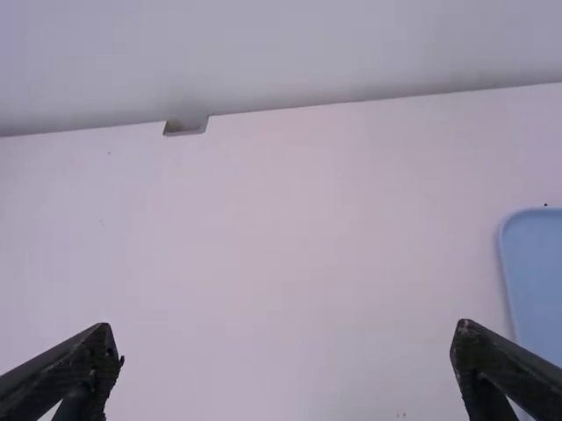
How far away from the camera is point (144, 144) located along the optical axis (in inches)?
19.13

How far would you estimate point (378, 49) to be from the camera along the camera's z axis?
15.95 inches

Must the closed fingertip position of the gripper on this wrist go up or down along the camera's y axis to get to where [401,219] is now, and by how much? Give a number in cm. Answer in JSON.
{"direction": "up", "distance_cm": 3.0}

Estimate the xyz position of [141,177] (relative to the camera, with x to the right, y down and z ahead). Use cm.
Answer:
(-18.6, -4.9, 45.5)

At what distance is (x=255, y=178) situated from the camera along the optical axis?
0.416 meters

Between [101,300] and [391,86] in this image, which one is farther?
[391,86]

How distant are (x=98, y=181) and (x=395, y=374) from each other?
0.430 m

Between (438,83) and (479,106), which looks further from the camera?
(438,83)

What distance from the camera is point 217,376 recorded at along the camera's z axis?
31.2cm

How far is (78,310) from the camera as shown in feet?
1.229

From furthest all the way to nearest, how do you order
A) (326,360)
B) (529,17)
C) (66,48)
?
(66,48) → (529,17) → (326,360)

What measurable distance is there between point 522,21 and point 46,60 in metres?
0.573

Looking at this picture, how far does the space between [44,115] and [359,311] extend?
1.827 feet

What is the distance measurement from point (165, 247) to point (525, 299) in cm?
35.7

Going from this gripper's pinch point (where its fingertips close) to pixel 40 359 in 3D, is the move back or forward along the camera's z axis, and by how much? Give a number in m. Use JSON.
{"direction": "back", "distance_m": 0.023}

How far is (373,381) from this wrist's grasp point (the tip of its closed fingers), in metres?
0.230

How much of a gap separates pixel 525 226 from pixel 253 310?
0.269 meters

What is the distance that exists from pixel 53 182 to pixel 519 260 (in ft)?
1.881

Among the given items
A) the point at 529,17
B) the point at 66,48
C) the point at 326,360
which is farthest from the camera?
the point at 66,48

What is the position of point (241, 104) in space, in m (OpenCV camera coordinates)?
(-0.059, -0.157, 0.493)

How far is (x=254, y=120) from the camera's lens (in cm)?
46.6

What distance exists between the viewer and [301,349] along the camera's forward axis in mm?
309

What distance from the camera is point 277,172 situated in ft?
1.358

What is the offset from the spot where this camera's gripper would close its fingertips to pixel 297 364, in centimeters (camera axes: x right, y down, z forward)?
(1.3, 9.8, 20.9)

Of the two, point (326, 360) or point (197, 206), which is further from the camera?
point (197, 206)

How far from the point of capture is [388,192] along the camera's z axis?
371 millimetres

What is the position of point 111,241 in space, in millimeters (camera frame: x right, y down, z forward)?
(-206, 33, 412)
